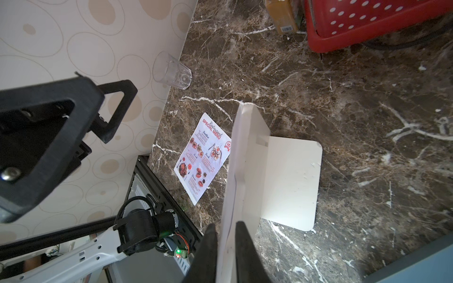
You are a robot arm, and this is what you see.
- How far away along the pointing direction is the menu from the gripper fingertips? No need to be exact.
- Approximately 31 centimeters.
- The menu is to the right of the end effector, true?
- no
